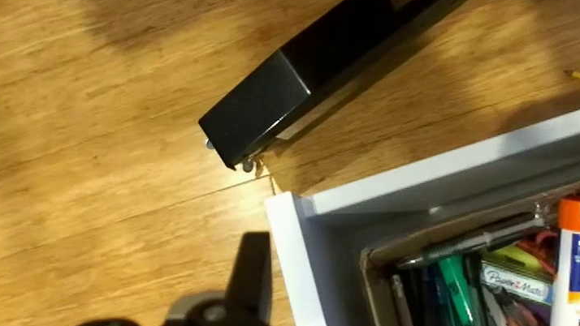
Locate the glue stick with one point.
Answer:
(578,288)

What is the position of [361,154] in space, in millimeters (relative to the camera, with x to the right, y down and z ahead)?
(99, -11, 816)

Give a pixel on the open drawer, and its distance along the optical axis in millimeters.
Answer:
(527, 143), 310 millimeters

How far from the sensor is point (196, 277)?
0.871m

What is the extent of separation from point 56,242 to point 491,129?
0.677 m

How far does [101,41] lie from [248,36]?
255mm

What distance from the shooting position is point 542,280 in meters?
0.334

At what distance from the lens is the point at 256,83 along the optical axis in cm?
73.2

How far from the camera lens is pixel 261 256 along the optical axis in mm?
140

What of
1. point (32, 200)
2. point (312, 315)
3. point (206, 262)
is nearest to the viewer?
point (312, 315)

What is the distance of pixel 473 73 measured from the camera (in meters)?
0.788

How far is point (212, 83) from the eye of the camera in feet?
3.017

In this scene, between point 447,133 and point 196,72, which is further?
point 196,72

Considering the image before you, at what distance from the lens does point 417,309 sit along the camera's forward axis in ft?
1.207

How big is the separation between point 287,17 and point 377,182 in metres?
0.617

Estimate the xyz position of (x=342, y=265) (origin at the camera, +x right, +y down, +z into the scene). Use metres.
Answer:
(0.033, 0.064, 0.369)

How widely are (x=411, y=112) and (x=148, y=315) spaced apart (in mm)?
482

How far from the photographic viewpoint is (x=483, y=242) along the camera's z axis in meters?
0.350

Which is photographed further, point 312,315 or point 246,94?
point 246,94
